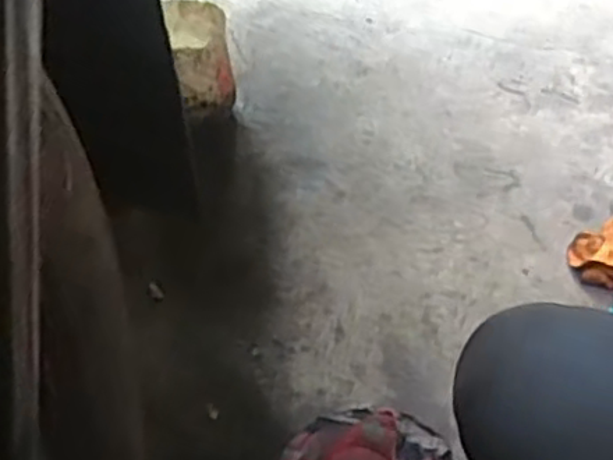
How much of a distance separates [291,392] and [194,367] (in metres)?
0.11

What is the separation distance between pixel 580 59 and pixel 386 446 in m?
0.77

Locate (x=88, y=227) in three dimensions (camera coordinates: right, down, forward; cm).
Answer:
(-13.7, -0.3, 57.6)

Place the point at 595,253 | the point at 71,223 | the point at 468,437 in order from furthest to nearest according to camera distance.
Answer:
the point at 595,253 → the point at 71,223 → the point at 468,437

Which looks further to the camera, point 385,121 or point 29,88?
point 385,121

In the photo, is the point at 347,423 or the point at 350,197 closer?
the point at 347,423

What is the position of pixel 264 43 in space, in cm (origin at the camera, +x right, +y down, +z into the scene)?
(-6.6, -30.4, 138.9)

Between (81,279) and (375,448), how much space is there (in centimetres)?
39.8

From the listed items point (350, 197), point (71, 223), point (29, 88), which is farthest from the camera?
point (350, 197)

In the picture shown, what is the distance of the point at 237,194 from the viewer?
1.15 metres

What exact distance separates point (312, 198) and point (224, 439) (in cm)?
35.5

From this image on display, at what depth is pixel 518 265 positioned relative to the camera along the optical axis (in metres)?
1.05

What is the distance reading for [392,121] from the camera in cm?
123.7

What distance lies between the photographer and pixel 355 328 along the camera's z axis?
0.99 meters

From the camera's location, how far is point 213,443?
91.6 centimetres

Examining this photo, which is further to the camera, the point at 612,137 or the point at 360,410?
the point at 612,137

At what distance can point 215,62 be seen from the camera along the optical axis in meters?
1.18

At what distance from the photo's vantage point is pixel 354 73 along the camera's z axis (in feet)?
4.31

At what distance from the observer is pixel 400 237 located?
1084 millimetres

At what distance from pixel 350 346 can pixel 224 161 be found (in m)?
0.35

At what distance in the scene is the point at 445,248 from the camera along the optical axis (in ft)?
3.52

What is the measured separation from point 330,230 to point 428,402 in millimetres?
281

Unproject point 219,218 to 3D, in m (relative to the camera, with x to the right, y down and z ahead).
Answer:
(-0.108, -0.017, 1.118)
